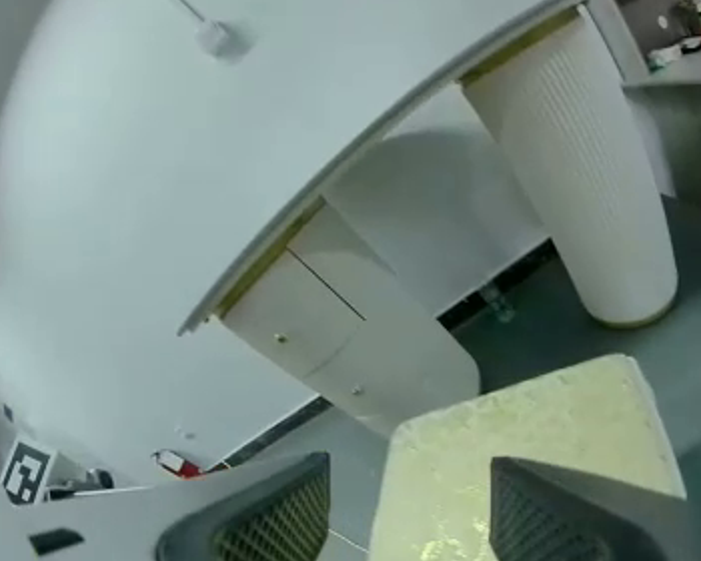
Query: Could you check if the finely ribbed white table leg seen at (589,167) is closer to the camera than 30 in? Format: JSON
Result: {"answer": true}
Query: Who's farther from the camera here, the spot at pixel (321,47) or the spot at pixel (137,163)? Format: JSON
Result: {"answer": "spot at pixel (137,163)"}
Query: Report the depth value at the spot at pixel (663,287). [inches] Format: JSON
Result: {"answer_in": 19.1}
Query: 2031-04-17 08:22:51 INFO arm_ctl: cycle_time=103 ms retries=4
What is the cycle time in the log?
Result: 103 ms
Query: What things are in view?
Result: Desk, drawers, pale yellow padded square, gripper fingers, black-and-white marker
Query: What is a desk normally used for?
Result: Working or writing at
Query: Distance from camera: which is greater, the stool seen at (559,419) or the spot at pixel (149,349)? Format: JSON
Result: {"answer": "spot at pixel (149,349)"}
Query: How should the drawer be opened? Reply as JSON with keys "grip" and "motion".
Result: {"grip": "pinch the small knob", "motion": "pull gently straight out"}
